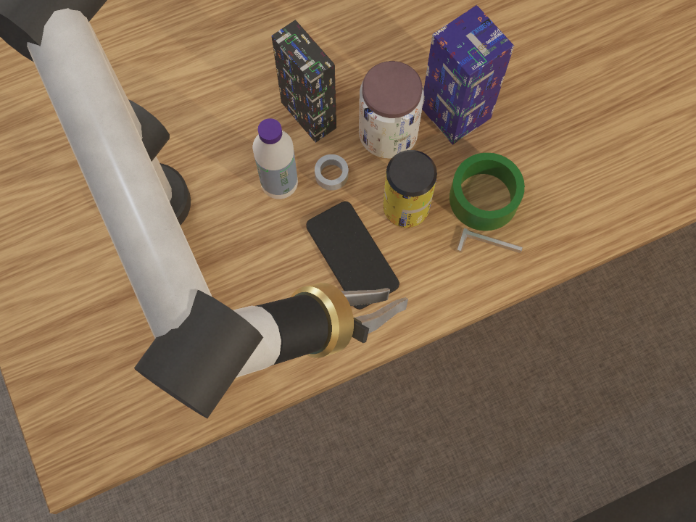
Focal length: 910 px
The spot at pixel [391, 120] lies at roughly 1.20 m from the camera.
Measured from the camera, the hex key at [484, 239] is 1.26 m away.
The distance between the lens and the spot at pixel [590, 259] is 1.26 m.
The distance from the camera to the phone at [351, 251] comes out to 1.26 m.
